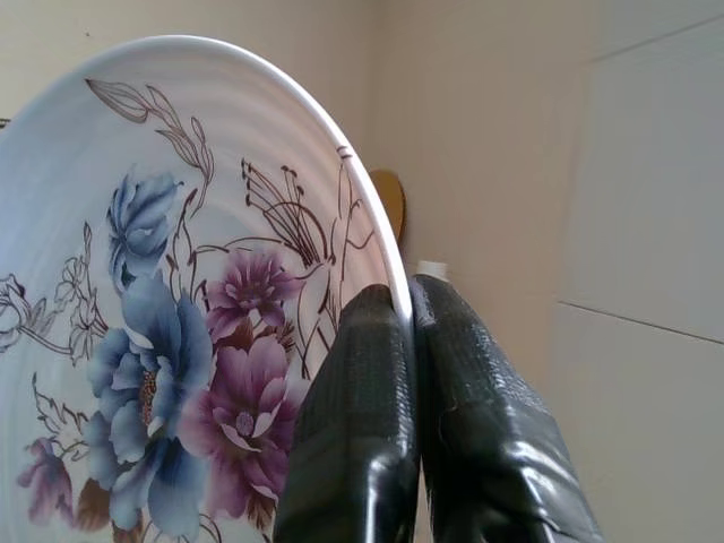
Is the plate at 171,317 more distant from the camera than 6 cm? Return a boolean.
True
If you measured straight from the plate at 171,317 to point 373,310 with a ruler, what would you get, in centimeters?
9.3
Tell me which of point 44,136 and point 39,26 is more distant from the lens.
point 39,26
